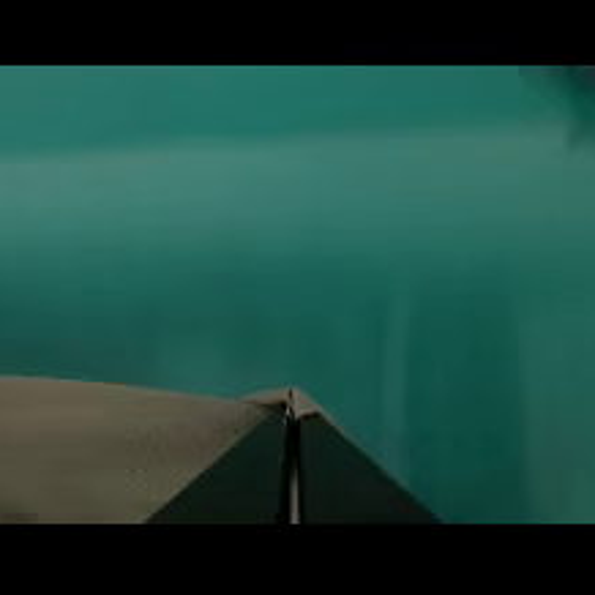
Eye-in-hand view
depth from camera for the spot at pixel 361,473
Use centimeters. 12.4 centimeters, roughly.
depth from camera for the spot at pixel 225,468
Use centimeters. 12.3 centimeters, roughly.
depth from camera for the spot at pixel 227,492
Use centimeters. 11.0 centimeters, roughly.
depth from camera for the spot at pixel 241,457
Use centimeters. 12.9 centimeters, roughly.
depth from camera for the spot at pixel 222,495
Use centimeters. 10.9 centimeters, roughly.
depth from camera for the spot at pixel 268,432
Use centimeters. 14.3 centimeters, roughly.
